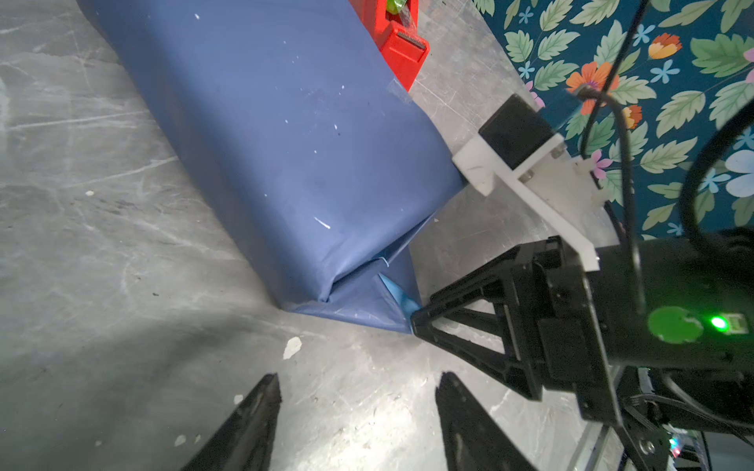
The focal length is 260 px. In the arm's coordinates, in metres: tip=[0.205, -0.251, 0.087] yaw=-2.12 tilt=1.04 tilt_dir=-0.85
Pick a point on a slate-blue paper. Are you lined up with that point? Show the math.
Slate-blue paper: at (315, 157)
Spot straight below the gripper: (299, 391)
Offset right in the image ≈ -0.025 m, ignoring height (the point only appears right of the landing spot because of the viewpoint)
Offset up in the image ≈ 0.090 m
Image right, in the arm's axes = (cos(yaw), sin(yaw)) = (cos(-2.12), sin(-2.12)) = (-0.522, -0.853)
Image up, in the arm's axes = (-sin(yaw), cos(yaw)) = (0.853, -0.522)
Move = offset right × image right + offset up × image up = -0.025 × (-0.522, -0.853) + 0.090 × (0.853, -0.522) = (0.090, -0.026) m
Goal = tip + move = (0.205, -0.251) + (0.090, -0.026) = (0.295, -0.277) m
Distance to move = √(0.090² + (-0.026)²) = 0.094 m
Lined up (within 0.02 m)? 0.094 ≥ 0.02, so no
